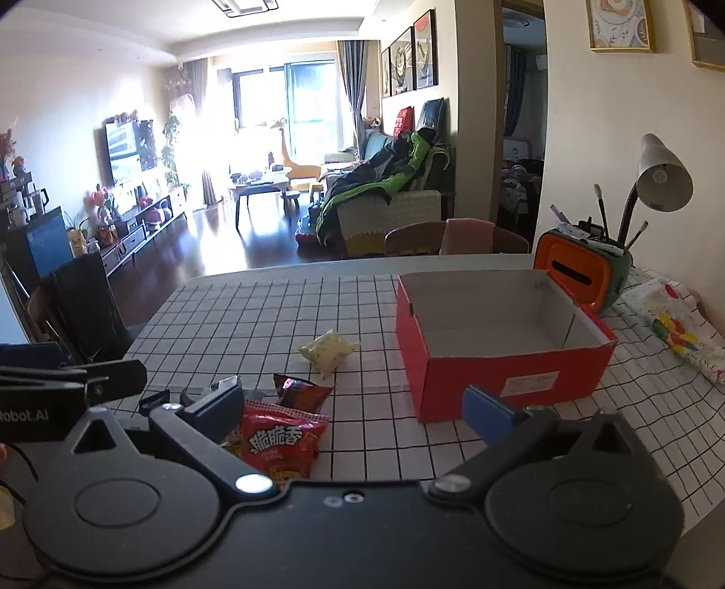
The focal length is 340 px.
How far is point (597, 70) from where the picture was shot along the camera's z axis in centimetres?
68.9

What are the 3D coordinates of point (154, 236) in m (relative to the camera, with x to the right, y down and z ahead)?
(-2.275, -0.803, 3.296)

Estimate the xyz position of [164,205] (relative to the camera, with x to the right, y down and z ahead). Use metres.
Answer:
(-2.276, -1.224, 3.448)

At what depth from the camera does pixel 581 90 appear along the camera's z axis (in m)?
0.811

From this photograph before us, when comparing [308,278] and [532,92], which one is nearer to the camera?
[308,278]

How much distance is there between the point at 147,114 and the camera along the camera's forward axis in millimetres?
3122

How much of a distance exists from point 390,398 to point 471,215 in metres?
2.146

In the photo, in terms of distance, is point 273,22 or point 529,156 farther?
point 529,156

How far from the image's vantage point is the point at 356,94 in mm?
4035

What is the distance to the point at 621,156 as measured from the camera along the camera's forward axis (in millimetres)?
728

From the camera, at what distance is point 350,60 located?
12.324 ft

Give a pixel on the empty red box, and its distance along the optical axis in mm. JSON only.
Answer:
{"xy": [498, 362], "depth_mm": 342}

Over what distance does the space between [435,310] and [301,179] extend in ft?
14.144

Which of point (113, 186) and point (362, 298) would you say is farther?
point (113, 186)

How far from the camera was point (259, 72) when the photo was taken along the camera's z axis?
12.723ft

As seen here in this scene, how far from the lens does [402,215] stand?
2.097 meters

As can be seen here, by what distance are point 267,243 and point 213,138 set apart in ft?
7.262

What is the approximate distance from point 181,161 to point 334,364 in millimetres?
4569
